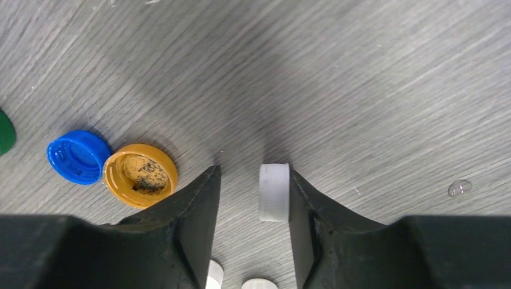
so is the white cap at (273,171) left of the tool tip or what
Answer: no
